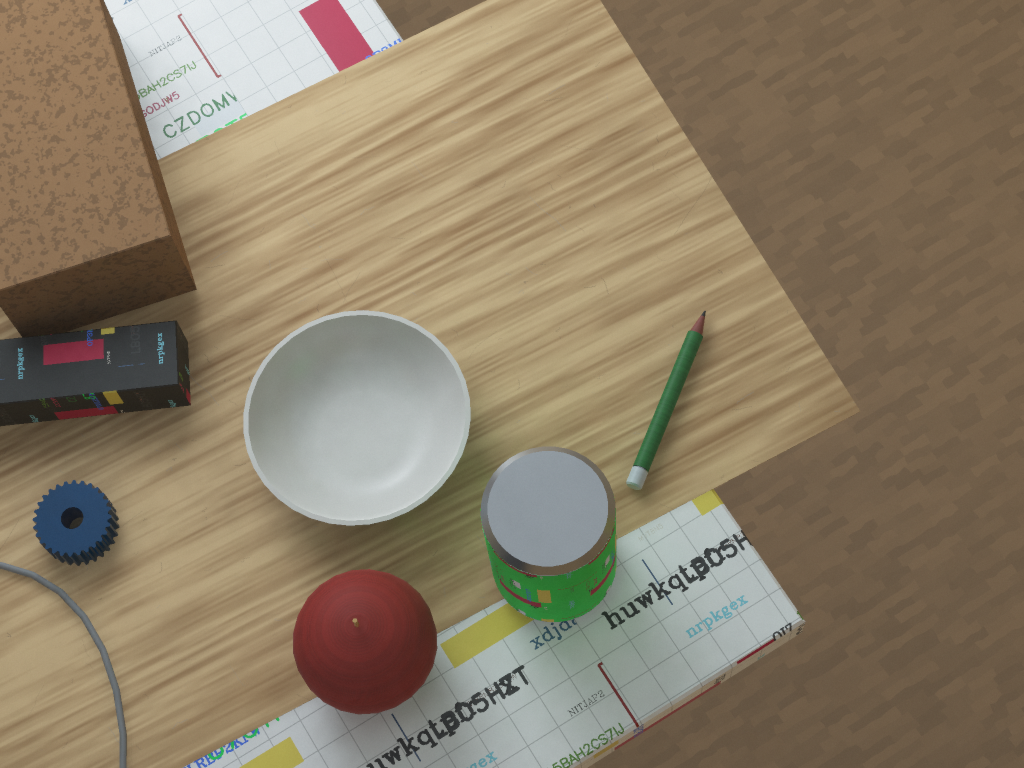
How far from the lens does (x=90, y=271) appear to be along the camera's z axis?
4.112 ft

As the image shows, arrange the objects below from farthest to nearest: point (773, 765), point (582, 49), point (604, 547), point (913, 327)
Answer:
point (913, 327)
point (773, 765)
point (582, 49)
point (604, 547)

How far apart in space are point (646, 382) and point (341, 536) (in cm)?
20.8

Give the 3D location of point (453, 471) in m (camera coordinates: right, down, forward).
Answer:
(-0.035, 0.053, 1.270)

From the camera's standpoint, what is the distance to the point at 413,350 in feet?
4.20

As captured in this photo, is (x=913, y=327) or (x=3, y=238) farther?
(x=913, y=327)

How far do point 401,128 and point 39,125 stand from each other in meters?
0.23

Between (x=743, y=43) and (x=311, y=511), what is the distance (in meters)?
1.09

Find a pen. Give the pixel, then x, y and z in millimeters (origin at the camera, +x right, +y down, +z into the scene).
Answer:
(666, 405), at (93, 13, 1268)

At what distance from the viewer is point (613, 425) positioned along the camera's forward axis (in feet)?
4.18

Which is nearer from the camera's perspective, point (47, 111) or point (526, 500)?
point (526, 500)

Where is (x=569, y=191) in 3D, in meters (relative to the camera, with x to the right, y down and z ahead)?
(0.037, -0.122, 1.333)

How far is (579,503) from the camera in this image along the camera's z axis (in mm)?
1144

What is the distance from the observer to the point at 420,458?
4.160 ft

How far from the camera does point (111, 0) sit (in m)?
1.40

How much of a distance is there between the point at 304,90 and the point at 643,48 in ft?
2.84

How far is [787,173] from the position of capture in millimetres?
2115

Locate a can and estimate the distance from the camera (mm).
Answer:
[550,533], 1139 mm

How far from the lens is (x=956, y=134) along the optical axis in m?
2.12
